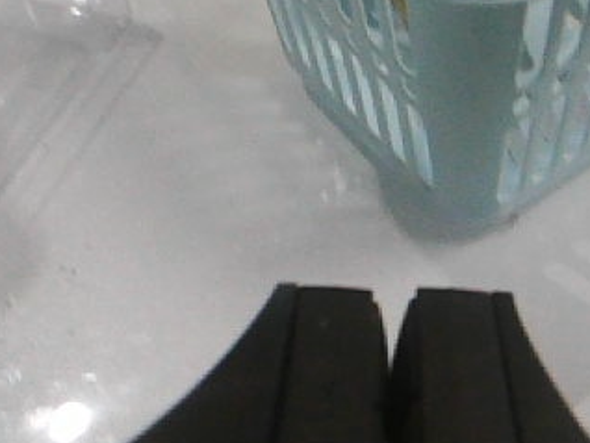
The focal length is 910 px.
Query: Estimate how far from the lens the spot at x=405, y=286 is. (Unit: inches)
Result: 16.1 in.
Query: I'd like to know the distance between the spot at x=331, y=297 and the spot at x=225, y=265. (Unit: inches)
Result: 12.5 in.
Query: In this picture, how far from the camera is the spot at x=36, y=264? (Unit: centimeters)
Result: 44.5 cm.
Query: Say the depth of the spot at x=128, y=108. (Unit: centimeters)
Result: 49.8 cm.
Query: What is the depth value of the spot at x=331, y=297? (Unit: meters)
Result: 0.113 m.
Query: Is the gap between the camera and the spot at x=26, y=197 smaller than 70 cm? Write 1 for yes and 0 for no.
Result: 1
